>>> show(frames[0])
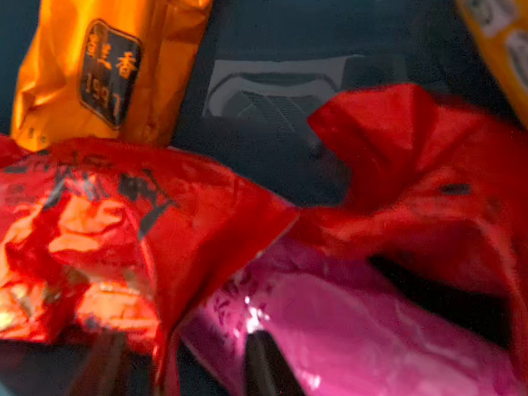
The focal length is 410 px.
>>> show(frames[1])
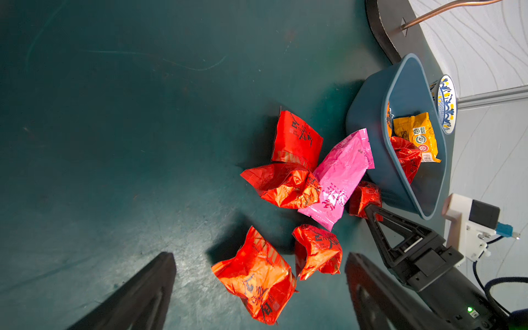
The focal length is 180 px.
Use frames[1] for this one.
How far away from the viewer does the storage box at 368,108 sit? Approximately 25.2 cm.
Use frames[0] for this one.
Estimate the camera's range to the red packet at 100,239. I'd say 8.8 cm.
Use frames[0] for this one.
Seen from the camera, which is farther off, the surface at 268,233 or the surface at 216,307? The surface at 216,307 is further.
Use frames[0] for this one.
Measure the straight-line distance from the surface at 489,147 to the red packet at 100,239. Just about 8.2 cm.
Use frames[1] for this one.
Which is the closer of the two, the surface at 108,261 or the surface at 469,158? The surface at 108,261, by the look of it.
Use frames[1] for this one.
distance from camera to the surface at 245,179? 18.3 cm or so.
